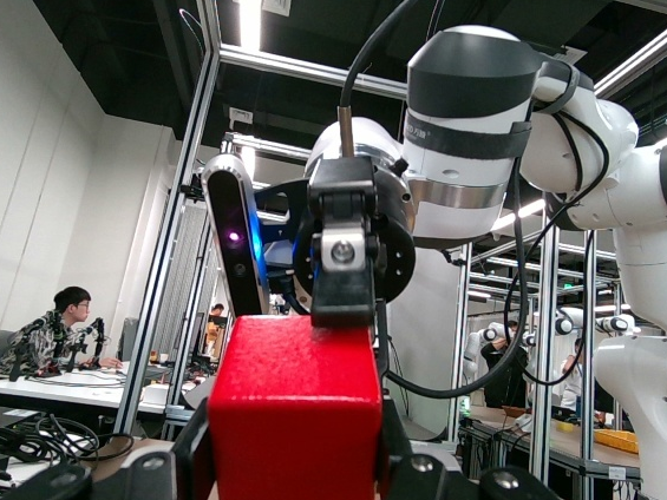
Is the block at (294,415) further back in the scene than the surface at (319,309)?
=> no
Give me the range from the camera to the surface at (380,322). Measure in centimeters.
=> Maybe 27.5 cm.
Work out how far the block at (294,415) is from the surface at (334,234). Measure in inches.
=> ~2.8 in
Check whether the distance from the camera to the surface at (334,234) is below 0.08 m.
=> no
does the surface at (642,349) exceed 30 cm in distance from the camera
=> yes
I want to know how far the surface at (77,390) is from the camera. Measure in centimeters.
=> It's about 180.5 cm away.
